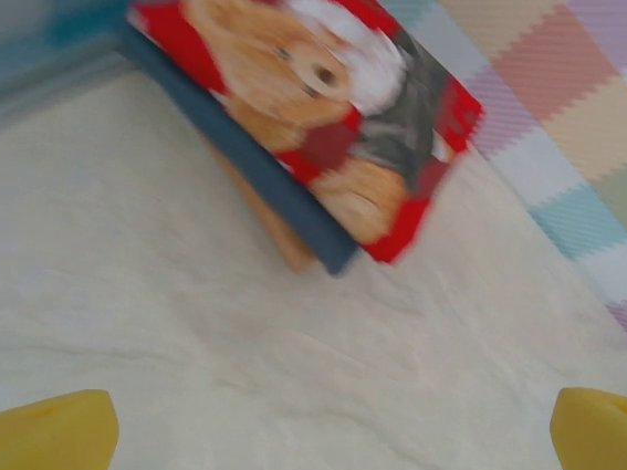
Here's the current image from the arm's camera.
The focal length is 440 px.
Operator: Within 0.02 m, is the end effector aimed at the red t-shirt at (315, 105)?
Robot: Nope
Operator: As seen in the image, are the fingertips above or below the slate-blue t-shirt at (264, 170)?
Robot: In the image, the fingertips are below the slate-blue t-shirt at (264, 170).
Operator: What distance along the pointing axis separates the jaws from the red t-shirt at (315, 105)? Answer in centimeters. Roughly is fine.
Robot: 24 cm or so.
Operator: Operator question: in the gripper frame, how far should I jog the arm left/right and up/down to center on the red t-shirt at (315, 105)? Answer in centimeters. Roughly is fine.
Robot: Move the gripper 1 cm to the left and 3 cm up.
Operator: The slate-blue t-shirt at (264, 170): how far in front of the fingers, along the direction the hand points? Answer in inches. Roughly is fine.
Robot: The slate-blue t-shirt at (264, 170) is 9 in ahead.
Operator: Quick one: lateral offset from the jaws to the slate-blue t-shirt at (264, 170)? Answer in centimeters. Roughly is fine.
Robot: Probably 4 cm to the left.
